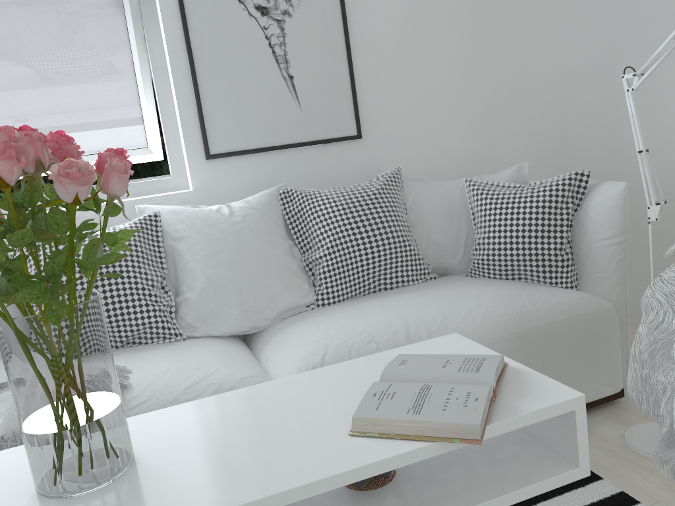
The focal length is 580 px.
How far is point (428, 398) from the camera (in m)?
1.106
